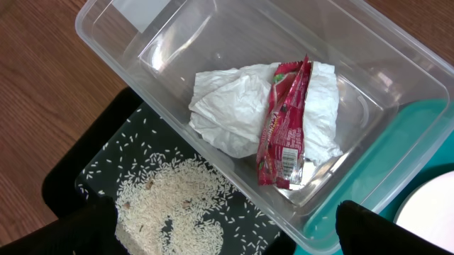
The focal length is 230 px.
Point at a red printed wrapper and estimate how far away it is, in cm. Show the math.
Position in the image: (281, 146)
Endpoints: (277, 186), (288, 63)
Span in pixels = √((288 − 277)² + (186 − 63)²) = 123 px
Real span ≈ 12.9 cm
Distance = focal length × real span / span in pixels = 230 × 12.9 / 123 = 24.1 cm
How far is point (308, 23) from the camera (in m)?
0.273
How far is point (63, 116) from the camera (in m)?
0.330
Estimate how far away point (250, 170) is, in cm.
26.3
